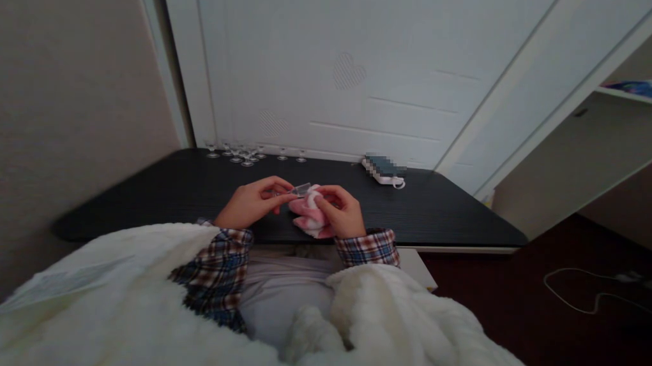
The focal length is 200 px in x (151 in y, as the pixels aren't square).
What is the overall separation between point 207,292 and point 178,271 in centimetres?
4.5

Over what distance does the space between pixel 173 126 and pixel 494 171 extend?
3.383ft

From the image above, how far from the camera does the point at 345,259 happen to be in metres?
0.283

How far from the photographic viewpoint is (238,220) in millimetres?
266

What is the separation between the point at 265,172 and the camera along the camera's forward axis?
0.627 metres

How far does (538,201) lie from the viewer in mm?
1080

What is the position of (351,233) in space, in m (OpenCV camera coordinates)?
(0.037, 0.094, 0.287)

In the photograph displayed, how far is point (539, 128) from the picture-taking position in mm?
628

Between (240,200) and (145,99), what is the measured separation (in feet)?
1.237

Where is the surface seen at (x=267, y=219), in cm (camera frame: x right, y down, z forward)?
(-10.4, 8.7, 36.7)

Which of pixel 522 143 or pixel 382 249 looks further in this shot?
pixel 522 143

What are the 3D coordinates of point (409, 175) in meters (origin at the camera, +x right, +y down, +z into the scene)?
(0.275, -0.032, 0.652)

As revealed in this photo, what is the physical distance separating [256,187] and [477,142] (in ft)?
2.224

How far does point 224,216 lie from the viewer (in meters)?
0.265

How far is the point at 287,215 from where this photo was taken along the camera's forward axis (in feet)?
1.221

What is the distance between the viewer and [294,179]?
0.601 metres

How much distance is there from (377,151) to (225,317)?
58.3 cm

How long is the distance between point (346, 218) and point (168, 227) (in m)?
0.198

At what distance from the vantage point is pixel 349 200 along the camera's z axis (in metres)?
0.307
